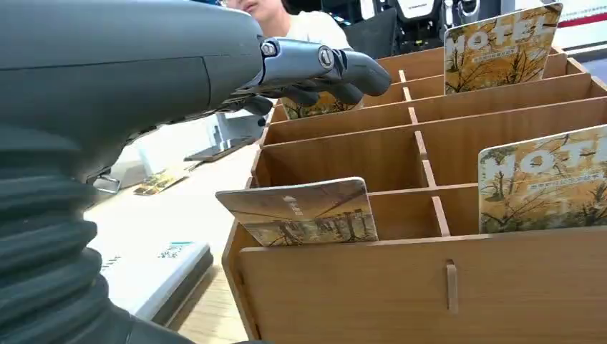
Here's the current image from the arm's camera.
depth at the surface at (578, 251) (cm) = 11.4
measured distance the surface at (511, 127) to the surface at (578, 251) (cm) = 7.8
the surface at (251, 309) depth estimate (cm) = 15.8
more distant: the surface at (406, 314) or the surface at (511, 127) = surface at (511, 127)
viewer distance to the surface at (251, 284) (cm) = 15.1
